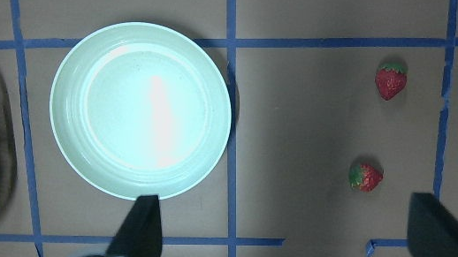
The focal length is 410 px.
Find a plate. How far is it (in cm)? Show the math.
Position in the image: (141, 109)
Opposite edges: (49, 111), (231, 111)
Size in the image = 231 − 49 = 182 px
Actual size ≈ 19.9 cm
Depth = focal length × actual size / size in the image = 410 × 19.9 / 182 = 44.8 cm
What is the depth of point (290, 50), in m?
0.455
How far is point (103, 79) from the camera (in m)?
0.460
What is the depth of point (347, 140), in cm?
47.3
